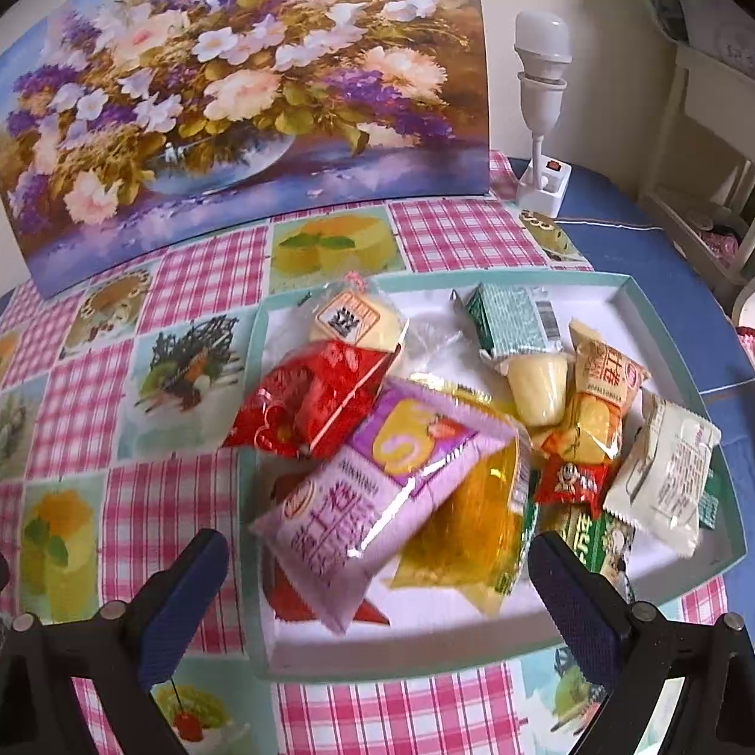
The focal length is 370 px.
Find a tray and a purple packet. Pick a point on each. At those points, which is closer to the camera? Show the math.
Tray: pixel (436, 631), depth: about 16.4 cm
Purple packet: pixel (353, 515), depth: about 12.9 cm
Compare the depths: 12.9 < 16.4
Answer: purple packet
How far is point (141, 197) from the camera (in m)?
0.286
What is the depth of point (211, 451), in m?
0.220
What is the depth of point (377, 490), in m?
0.131
